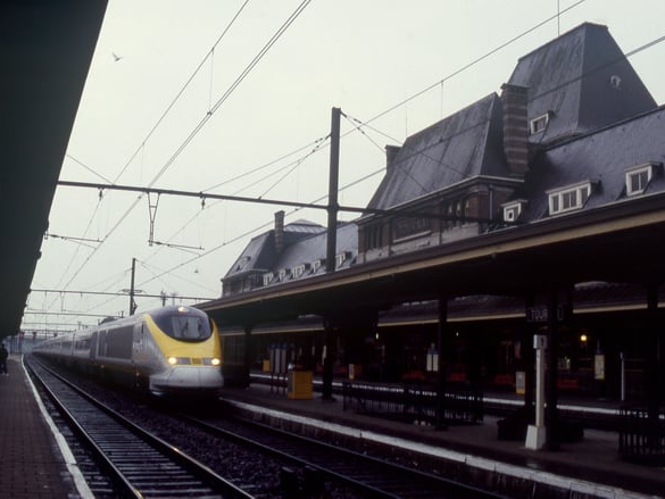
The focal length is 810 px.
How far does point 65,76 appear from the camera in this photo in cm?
624

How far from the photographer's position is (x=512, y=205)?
37341 millimetres

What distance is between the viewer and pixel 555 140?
136 feet

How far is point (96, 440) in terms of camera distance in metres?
15.7

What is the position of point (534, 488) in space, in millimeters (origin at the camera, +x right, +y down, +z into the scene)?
(2582, 3046, 10298)

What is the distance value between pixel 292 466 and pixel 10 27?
8.74m

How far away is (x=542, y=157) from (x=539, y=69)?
360 inches

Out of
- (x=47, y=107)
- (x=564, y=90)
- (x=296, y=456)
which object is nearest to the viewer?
(x=47, y=107)

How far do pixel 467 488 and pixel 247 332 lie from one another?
20526mm

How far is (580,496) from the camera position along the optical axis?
9567 mm

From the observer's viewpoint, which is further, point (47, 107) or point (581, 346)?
point (581, 346)

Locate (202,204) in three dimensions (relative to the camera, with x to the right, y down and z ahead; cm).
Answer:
(-280, -98, 1752)

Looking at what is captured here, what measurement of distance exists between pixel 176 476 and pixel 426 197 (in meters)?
32.0

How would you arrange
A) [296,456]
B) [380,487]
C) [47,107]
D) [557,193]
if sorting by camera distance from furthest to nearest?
1. [557,193]
2. [296,456]
3. [380,487]
4. [47,107]

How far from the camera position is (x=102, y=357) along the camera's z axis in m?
32.3

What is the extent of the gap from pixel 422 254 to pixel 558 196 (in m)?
22.3

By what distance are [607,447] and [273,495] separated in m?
6.21

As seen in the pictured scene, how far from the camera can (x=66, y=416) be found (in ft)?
65.3

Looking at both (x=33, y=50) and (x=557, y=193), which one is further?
(x=557, y=193)

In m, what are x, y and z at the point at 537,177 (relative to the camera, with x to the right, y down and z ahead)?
(9.69, -3.39, 38.23)

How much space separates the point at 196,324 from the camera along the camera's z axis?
22.3m

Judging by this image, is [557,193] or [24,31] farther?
[557,193]

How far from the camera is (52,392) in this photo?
30.2 metres
